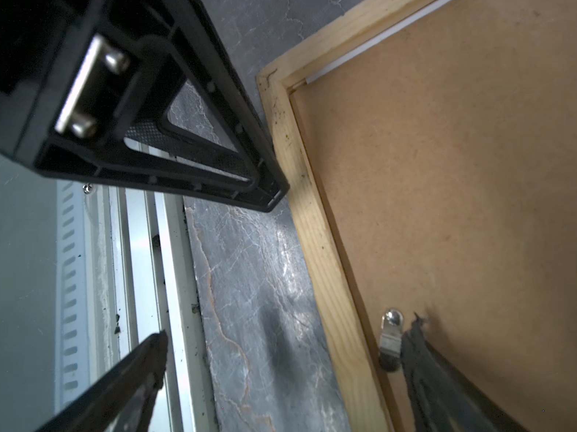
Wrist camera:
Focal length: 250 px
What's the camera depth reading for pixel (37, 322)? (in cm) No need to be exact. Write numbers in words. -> twenty-one centimetres
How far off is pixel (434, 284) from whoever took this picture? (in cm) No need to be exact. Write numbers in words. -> ten centimetres
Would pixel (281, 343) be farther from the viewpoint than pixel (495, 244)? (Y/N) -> Y
